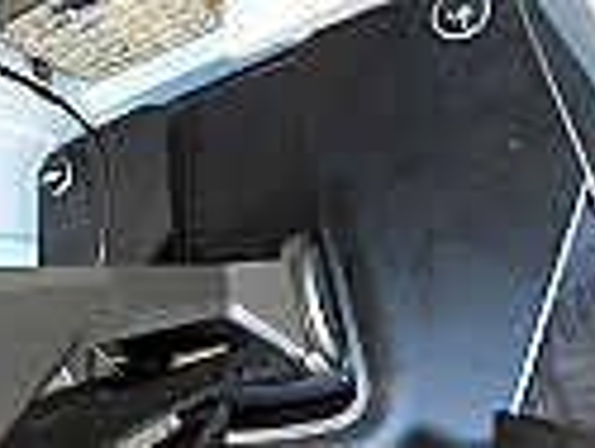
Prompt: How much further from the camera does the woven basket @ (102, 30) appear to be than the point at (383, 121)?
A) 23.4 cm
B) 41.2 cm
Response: A)

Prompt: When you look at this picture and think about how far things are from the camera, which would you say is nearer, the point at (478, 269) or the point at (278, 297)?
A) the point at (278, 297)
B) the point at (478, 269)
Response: A)

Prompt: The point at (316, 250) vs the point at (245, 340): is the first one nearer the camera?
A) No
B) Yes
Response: A)

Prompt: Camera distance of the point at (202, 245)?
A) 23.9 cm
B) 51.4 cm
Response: B)

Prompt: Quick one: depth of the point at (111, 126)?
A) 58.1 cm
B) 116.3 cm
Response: A)

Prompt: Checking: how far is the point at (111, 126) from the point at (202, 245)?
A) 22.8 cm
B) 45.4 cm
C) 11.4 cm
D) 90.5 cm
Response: A)

